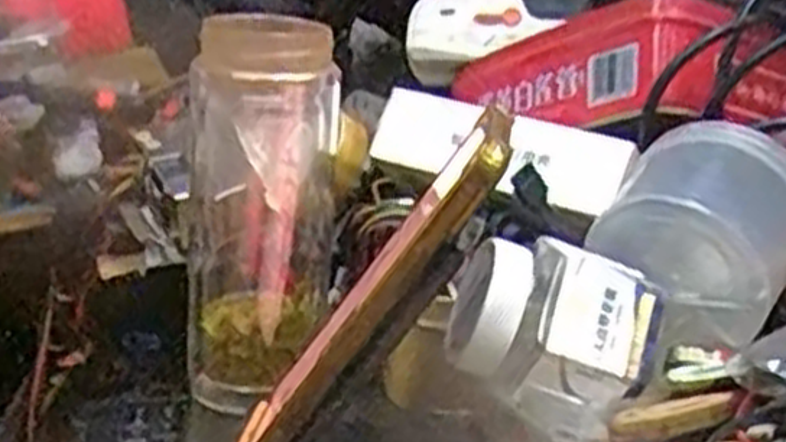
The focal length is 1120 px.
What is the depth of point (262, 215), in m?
0.477
